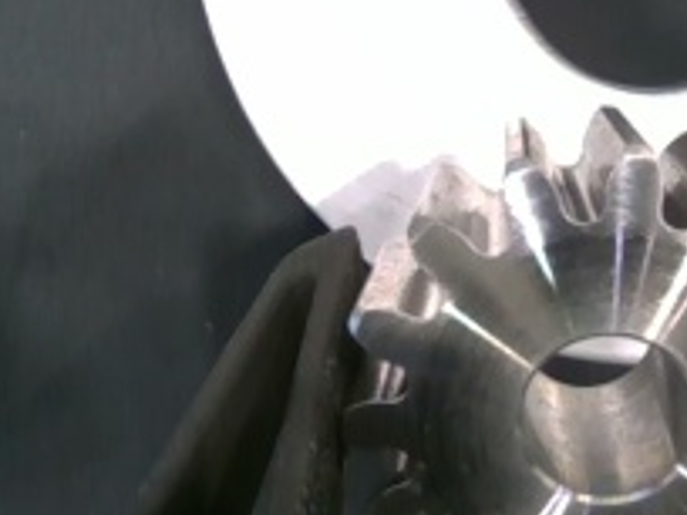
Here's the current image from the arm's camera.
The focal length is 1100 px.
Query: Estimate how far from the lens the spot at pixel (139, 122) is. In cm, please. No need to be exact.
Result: 18
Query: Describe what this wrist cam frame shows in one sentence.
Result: A close-up of a shiny metal gear with a center bore next to a dark gripper finger, with part of a bright white round shape with a dark hole behind it on a dark surface.
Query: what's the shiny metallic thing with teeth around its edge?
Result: a metal gear
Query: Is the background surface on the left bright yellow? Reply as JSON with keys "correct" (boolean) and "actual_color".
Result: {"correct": false, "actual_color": "dark grey"}
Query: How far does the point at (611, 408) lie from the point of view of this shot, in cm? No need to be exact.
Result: 11
